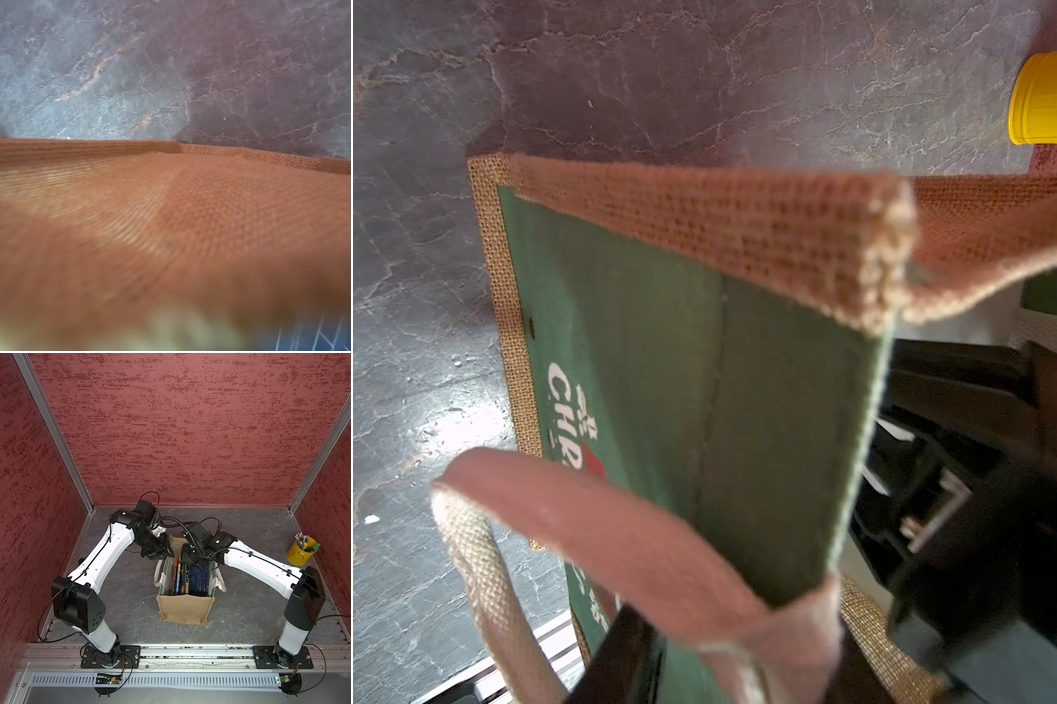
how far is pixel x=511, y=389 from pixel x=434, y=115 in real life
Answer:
14.3 cm
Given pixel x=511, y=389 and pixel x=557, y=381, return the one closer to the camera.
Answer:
pixel x=557, y=381
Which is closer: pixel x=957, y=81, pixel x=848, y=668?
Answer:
pixel x=848, y=668
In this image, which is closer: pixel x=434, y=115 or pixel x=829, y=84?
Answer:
pixel x=434, y=115
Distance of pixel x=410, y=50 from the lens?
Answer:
19.0 cm
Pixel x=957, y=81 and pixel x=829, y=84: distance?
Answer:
18.7 cm
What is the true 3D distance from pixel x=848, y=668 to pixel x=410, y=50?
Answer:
27.1 cm
